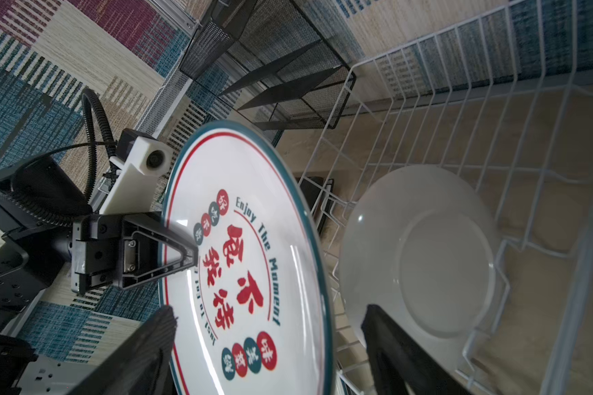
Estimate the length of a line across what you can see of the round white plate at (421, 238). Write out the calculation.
Actual size ≈ 15.6 cm
Edges: (344, 237), (495, 285)
Size in the image = √((495 − 344)² + (285 − 237)²) = 158 px
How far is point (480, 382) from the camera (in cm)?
23.6
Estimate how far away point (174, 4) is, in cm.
64.0
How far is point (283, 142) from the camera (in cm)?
79.6
